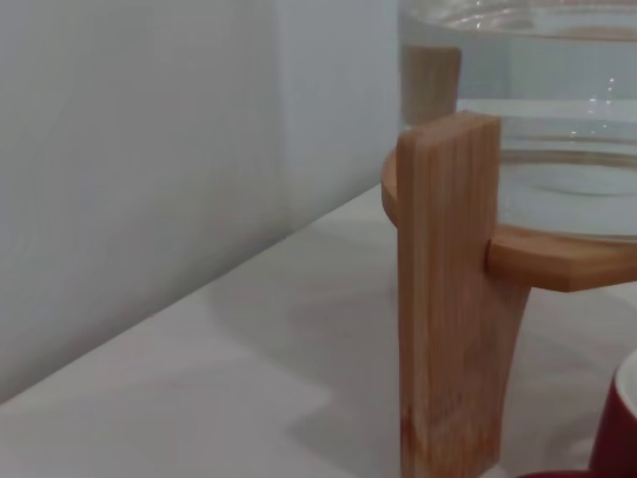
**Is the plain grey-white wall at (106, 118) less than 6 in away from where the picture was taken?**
no

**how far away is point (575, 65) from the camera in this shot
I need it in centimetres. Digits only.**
22.1

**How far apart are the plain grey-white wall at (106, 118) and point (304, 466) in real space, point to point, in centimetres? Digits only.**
18.4

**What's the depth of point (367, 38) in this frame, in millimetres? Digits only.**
501

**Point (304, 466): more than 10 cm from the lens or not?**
yes

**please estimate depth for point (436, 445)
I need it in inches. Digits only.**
10.0

